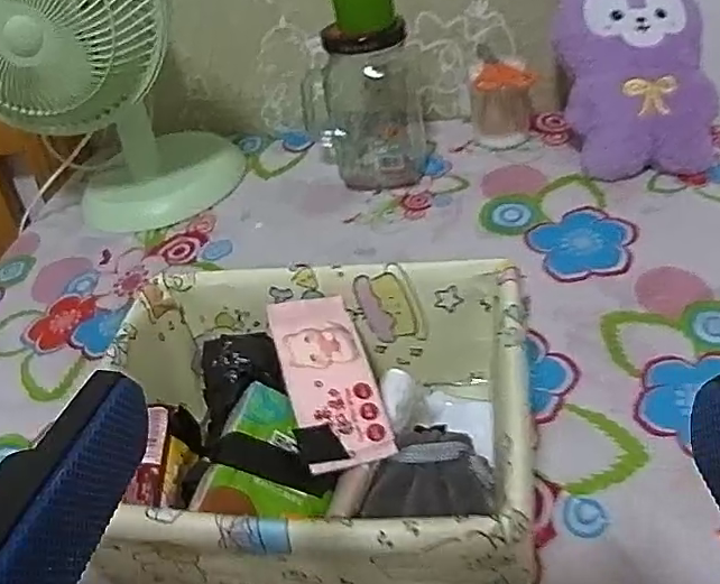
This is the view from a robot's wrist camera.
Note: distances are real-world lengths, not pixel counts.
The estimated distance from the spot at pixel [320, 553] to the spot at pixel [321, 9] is 55.5 cm.
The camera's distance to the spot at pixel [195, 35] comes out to 68.1 cm.
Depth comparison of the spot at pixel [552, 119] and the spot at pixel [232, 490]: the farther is the spot at pixel [552, 119].
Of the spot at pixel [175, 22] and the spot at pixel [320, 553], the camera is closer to the spot at pixel [320, 553].
